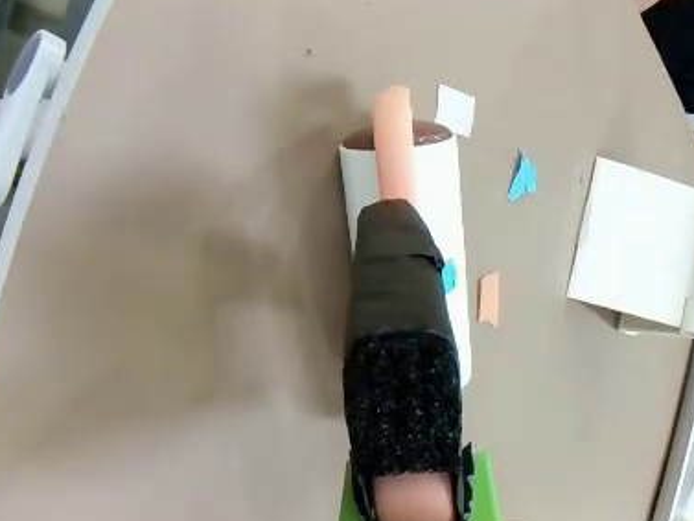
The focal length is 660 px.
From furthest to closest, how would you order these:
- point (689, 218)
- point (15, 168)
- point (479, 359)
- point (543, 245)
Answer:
point (689, 218), point (543, 245), point (479, 359), point (15, 168)

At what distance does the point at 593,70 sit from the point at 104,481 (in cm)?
38.9

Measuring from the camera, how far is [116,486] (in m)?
0.200

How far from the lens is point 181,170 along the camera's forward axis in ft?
0.681

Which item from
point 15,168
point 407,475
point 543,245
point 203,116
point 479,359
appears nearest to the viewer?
point 407,475

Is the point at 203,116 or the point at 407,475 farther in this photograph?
the point at 203,116

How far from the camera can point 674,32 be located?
66.8 cm

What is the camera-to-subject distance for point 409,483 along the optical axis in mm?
103

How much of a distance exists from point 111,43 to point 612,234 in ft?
1.167

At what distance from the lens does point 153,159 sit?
200 mm

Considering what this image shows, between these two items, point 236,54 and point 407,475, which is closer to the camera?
point 407,475

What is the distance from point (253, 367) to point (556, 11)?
28.5 cm

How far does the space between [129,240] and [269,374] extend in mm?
78

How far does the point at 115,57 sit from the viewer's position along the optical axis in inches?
7.28

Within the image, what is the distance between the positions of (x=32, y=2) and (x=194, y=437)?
83.1 cm

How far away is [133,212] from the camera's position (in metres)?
0.196

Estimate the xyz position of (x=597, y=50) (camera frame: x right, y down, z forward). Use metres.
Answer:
(0.171, -0.150, 0.427)

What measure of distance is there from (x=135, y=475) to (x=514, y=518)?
30.2 centimetres

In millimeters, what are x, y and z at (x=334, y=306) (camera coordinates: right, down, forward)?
(-5, 18, 266)

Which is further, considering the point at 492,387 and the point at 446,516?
the point at 492,387

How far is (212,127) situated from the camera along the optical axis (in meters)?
0.214

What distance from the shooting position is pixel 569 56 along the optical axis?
393mm

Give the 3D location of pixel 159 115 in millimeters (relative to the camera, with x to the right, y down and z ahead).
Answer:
(-59, -46, 199)
